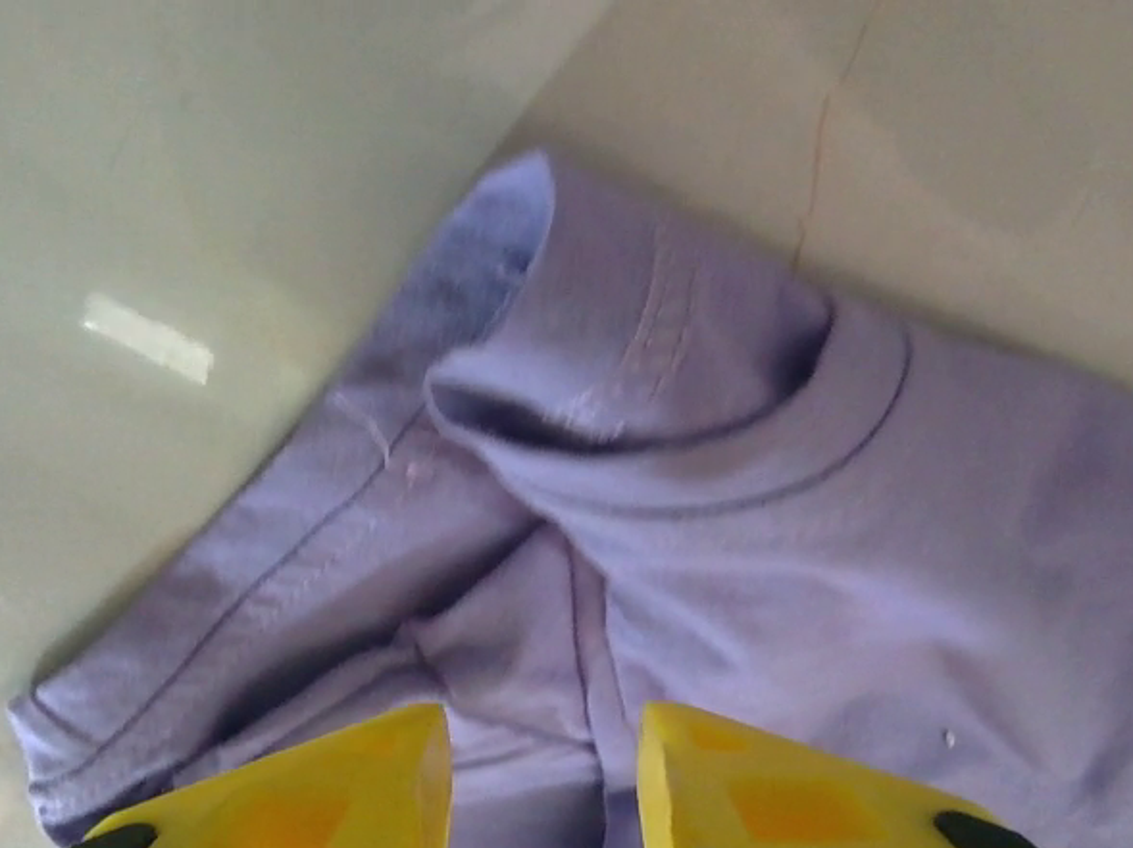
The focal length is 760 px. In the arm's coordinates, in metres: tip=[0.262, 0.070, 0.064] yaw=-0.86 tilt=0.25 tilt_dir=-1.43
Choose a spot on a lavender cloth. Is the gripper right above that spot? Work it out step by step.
Lavender cloth: pixel (618, 470)
Going straight down, the gripper lands at: (488, 528)
Error right in the image ≈ 0.013 m
Error up in the image ≈ 0.030 m
Image right, in the arm's axes = (cos(yaw), sin(yaw)) = (cos(-0.86), sin(-0.86)) = (0.652, -0.758)
Image up, in the arm's axes = (-sin(yaw), cos(yaw)) = (0.758, 0.652)
Move = error right × image right + error up × image up = 0.013 × (0.652, -0.758) + 0.030 × (0.758, 0.652) = (0.031, 0.010) m
Goal = tip + move = (0.262, 0.070) + (0.031, 0.010) = (0.293, 0.080) m
Distance to move = √(0.031² + 0.010²) = 0.033 m
Lined up (within 0.02 m)? 0.033 ≥ 0.02, so no
